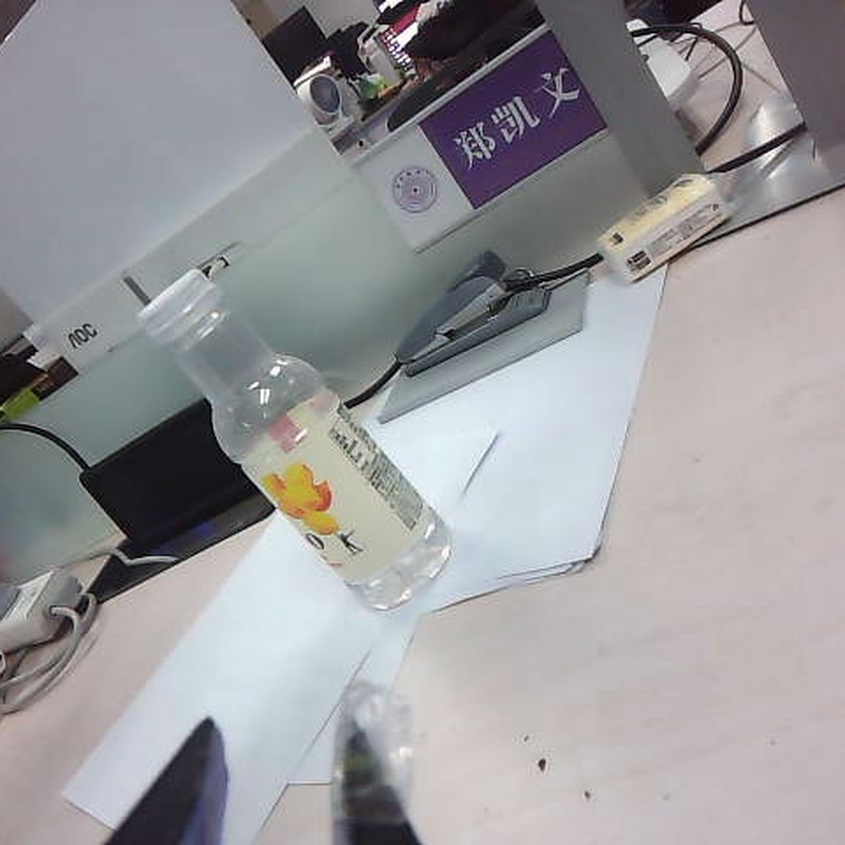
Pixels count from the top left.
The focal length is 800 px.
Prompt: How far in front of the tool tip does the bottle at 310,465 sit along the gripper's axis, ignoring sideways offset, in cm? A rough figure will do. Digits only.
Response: 26

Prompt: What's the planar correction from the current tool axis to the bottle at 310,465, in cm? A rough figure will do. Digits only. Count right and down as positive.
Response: -2, 15

